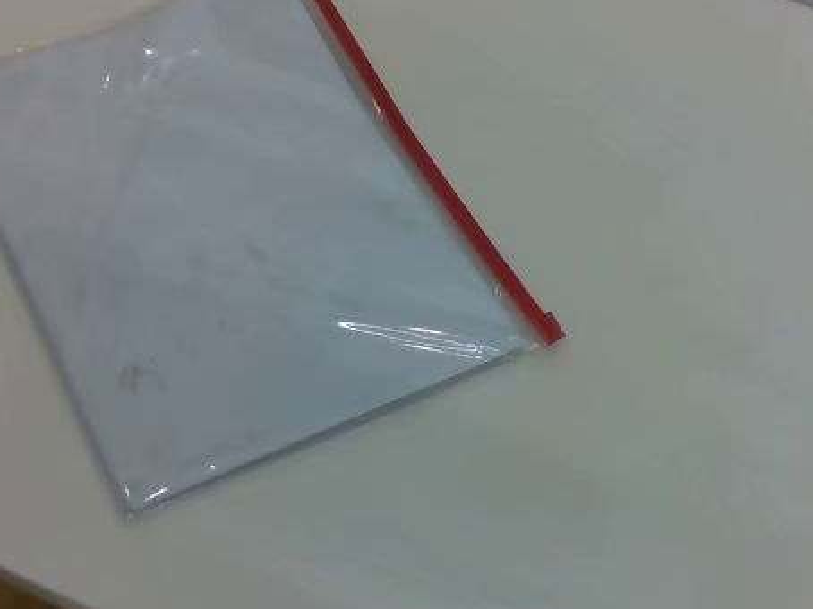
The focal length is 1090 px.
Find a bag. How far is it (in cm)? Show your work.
Location: (224, 237)
Opposite edges: (27, 298), (416, 138)
Size in the image = √((416 - 27)² + (298 - 138)²) = 421 px
Physical size ≈ 23.4 cm
Depth = focal length × physical size / size in the image = 1090 × 23.4 / 421 = 60.6 cm
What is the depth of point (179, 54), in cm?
66.2
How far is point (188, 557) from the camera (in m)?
0.494
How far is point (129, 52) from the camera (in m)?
0.659
